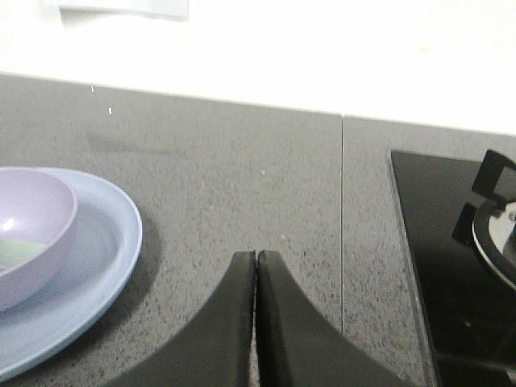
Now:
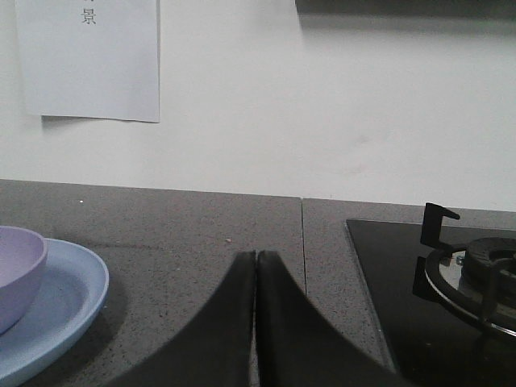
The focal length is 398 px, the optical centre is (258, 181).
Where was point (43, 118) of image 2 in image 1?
[61, 10]
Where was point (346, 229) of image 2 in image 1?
[389, 162]
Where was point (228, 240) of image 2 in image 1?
[262, 172]
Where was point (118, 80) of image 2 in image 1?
out of view
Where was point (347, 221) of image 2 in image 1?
[392, 153]
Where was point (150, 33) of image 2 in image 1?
out of view
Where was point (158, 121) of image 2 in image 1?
[186, 17]
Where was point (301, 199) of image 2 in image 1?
[343, 117]
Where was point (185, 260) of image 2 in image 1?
[218, 195]
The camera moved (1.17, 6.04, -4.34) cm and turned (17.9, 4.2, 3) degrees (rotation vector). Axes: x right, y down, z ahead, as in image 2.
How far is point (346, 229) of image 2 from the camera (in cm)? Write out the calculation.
In image 1: (389, 162)
Lens distortion: small
With the camera's turn undone = (389, 162) rotated by (-17.9, -4.2, -3) degrees = (363, 282)
Parallax in y = 282 − 229 = 53 px
Pixels from centre = 282 − 181 = 101 px
Depth = (focal length × move down − pixels from centre × move ahead) ÷ parallax = (398 × 6.04 − 101 × (-4.34)) ÷ 53 = (2403.92 − (-438.34)) ÷ 53 = 2842.26 ÷ 53 = 53.6 cm
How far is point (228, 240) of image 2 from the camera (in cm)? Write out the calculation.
In image 1: (262, 172)
Lens distortion: small
With the camera's turn undone = (262, 172) rotated by (-17.9, -4.2, -3) degrees = (235, 300)
Parallax in y = 300 − 240 = 60 px
Pixels from centre = 300 − 181 = 119 px
Depth = (focal length × move down − pixels from centre × move ahead) ÷ parallax = (398 × 6.04 − 119 × (-4.34)) ÷ 60 = (2403.92 − (-516.46)) ÷ 60 = 2920.38 ÷ 60 = 48.7 cm
